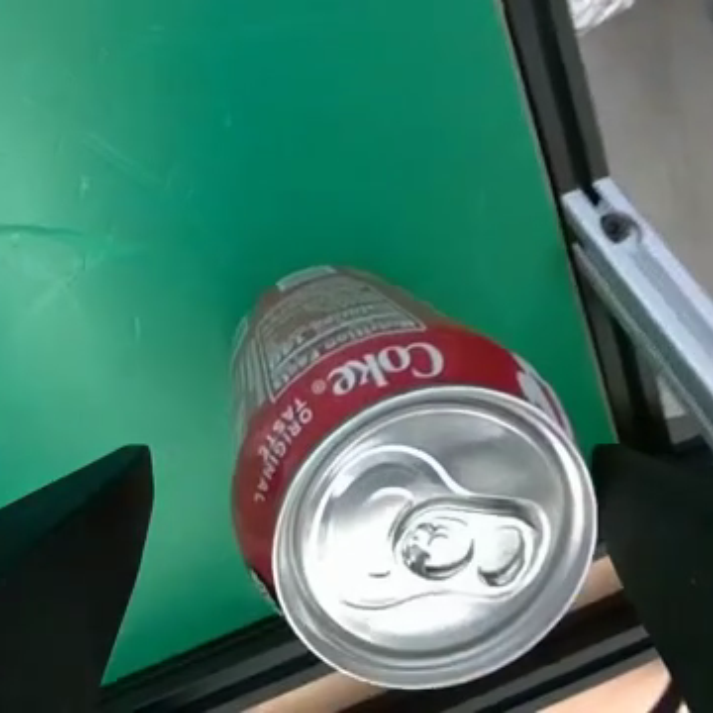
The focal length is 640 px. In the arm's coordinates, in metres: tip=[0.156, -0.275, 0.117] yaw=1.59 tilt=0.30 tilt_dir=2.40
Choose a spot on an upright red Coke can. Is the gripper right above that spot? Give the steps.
Upright red Coke can: pixel (407, 517)
Spot straight below the gripper: (373, 476)
Error right in the picture ~ -0.002 m
Error up in the picture ~ 0.001 m
Picture right, in the arm's axes = (cos(yaw), sin(yaw)) = (cos(1.59), sin(1.59)) = (-0.019, 1.000)
Picture up, in the arm's axes = (-sin(yaw), cos(yaw)) = (-1.000, -0.019)
Move = error right * picture right + error up * picture up = -0.002 * (-0.019, 1.000) + 0.001 * (-1.000, -0.019) = (-0.001, -0.002) m
Goal = tip + move = (0.156, -0.275) + (-0.001, -0.002) = (0.155, -0.277) m
Distance to move = sqrt((-0.001)**2 + (-0.002)**2) = 0.002 m
Lined up (within 0.02 m)? 0.002 < 0.02, so yes
